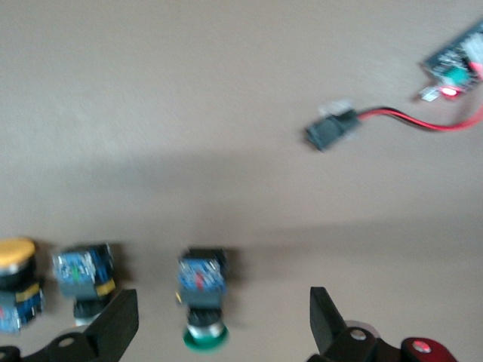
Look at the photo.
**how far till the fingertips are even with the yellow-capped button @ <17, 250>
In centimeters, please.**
approximately 9.2 centimeters

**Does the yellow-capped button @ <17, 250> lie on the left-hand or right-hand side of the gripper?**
left

